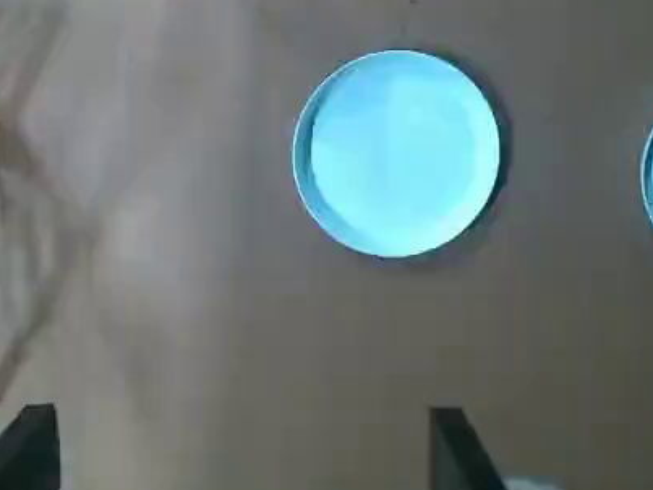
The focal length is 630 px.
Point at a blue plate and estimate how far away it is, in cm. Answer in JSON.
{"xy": [397, 133], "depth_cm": 57.5}
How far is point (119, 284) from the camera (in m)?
0.606
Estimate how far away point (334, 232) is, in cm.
58.2
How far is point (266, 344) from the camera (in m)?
0.611
